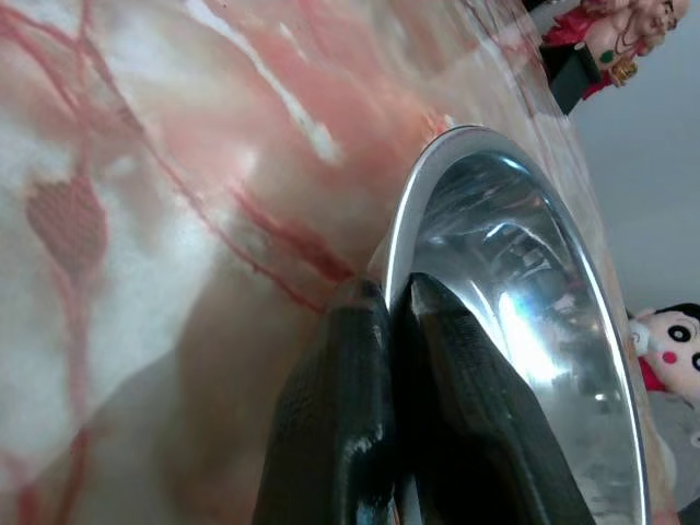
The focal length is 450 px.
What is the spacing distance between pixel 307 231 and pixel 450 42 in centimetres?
25.9

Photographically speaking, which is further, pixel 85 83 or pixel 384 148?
pixel 384 148

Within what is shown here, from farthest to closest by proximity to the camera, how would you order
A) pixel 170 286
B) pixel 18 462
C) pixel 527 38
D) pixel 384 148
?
1. pixel 527 38
2. pixel 384 148
3. pixel 170 286
4. pixel 18 462

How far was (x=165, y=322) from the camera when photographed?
3.73 inches

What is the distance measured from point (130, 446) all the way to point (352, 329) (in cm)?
4.8

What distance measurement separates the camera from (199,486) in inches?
3.52

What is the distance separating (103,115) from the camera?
0.102 metres

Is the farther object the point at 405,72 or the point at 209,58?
the point at 405,72

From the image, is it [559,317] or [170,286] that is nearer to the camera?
[170,286]

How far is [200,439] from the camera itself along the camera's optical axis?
93 millimetres

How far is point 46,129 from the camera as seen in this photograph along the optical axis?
0.091m

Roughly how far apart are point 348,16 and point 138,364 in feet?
0.625

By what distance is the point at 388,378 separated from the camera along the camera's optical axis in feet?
0.215

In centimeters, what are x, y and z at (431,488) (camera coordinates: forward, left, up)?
(6.5, -1.1, -3.3)

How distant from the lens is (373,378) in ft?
0.206

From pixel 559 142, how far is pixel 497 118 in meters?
0.278

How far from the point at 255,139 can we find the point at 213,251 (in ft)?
0.142

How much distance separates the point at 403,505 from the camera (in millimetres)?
73

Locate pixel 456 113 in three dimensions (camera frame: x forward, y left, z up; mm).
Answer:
(282, -65, 96)

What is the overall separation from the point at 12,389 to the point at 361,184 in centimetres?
12.3

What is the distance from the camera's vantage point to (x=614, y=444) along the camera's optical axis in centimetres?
19.2

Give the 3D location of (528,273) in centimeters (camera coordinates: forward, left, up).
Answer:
(19.9, -7.8, -0.4)

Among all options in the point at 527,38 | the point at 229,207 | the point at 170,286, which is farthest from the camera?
the point at 527,38
